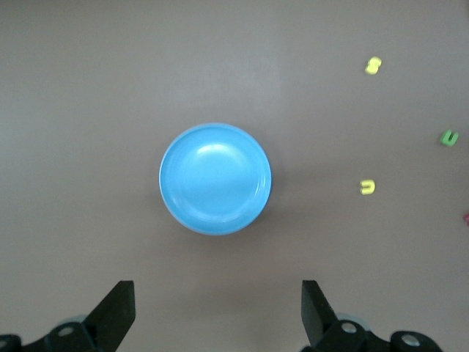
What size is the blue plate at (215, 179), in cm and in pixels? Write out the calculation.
Real size ≈ 19.8 cm
Opposite edges: (215, 124), (215, 234)
Apparent size = 234 - 124 = 110 px
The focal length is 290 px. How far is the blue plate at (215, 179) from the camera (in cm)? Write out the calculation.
Depth = focal length * real size / apparent size = 290 * 19.8 / 110 = 52.2 cm
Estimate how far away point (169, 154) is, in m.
0.498
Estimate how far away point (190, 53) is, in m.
0.489
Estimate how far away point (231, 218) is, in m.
0.526
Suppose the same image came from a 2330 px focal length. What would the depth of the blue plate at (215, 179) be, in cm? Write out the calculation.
Depth = focal length * real size / apparent size = 2330 * 19.8 / 110 = 419.4 cm
